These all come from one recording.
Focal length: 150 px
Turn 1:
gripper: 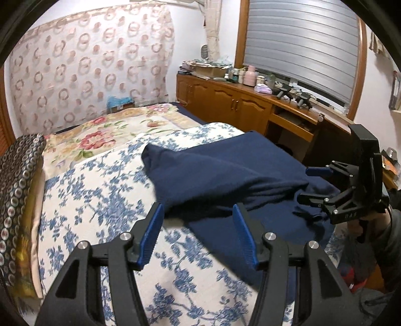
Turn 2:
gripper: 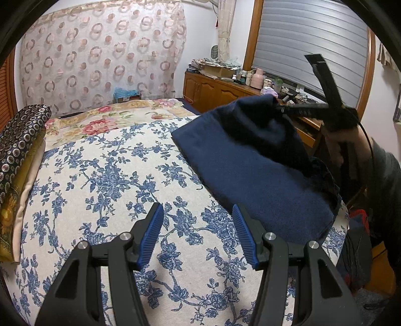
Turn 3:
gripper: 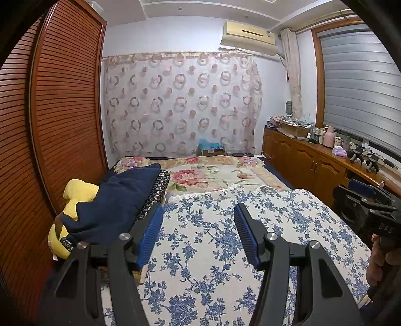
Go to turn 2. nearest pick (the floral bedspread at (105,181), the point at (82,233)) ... the point at (82,233)
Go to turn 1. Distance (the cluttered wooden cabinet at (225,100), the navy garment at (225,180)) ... 146 cm
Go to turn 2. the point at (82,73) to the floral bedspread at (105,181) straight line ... 193 cm
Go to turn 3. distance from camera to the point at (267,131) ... 214 cm
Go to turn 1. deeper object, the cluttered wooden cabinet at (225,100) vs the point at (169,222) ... the cluttered wooden cabinet at (225,100)
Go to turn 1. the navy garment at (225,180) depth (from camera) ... 22 cm
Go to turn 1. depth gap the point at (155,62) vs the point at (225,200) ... 142 cm
